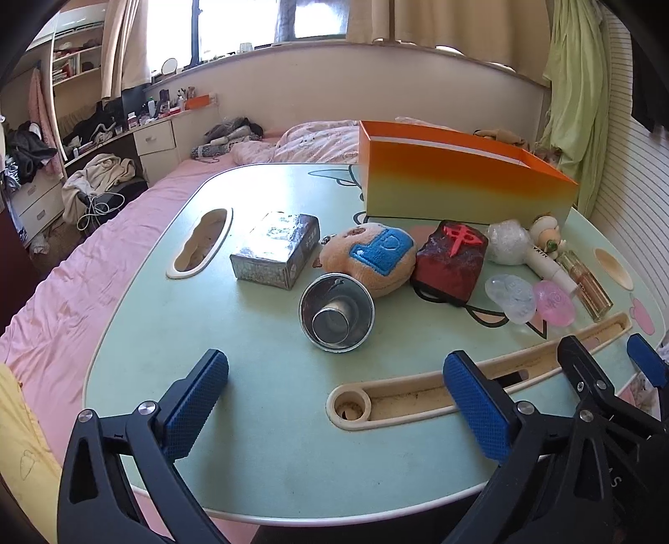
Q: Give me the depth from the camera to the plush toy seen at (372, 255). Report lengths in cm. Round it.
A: The camera is 13 cm from the plush toy seen at (372, 255).
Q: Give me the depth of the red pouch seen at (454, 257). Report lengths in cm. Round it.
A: The camera is 13 cm from the red pouch seen at (454, 257).
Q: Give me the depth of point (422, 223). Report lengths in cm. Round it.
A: The camera is 21 cm from point (422, 223).
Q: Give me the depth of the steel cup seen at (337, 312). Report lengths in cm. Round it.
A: The camera is 11 cm from the steel cup seen at (337, 312).
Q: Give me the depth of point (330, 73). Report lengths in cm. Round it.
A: The camera is 102 cm from point (330, 73).
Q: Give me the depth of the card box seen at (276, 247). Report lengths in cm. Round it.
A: The camera is 15 cm from the card box seen at (276, 247).
